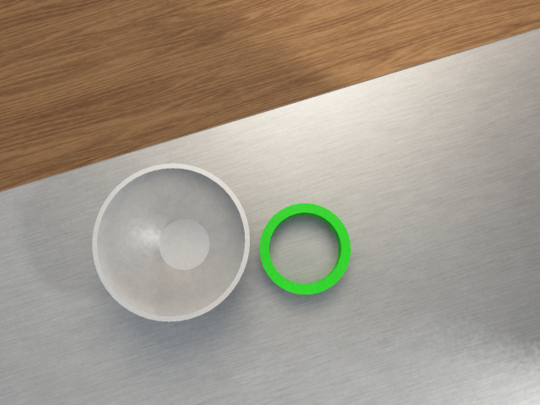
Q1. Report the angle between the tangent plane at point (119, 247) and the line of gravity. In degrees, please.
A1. 30

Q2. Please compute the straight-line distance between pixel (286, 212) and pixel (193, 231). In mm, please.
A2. 106

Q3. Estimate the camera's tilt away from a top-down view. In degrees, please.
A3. 7

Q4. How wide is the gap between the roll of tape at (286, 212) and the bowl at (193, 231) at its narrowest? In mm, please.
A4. 24

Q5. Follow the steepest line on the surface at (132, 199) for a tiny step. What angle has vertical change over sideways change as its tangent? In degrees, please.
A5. 65

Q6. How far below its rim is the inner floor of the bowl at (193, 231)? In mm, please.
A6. 73

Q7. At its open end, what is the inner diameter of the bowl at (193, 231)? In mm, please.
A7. 142

